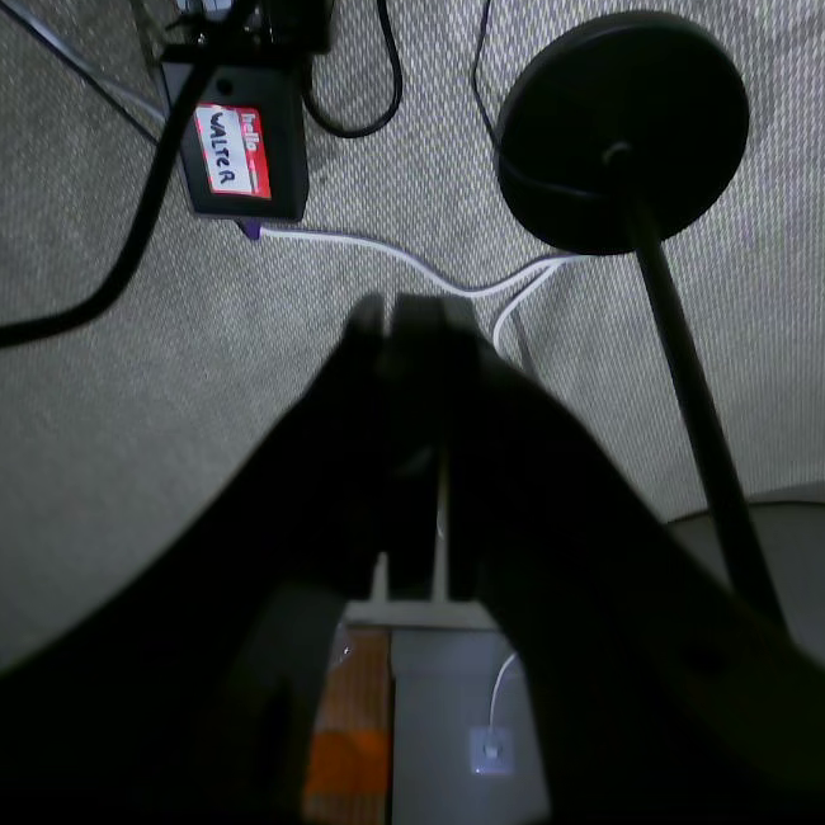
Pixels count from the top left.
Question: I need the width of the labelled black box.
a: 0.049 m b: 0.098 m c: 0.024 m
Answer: b

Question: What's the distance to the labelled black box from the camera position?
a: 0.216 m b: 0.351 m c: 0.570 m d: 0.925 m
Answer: c

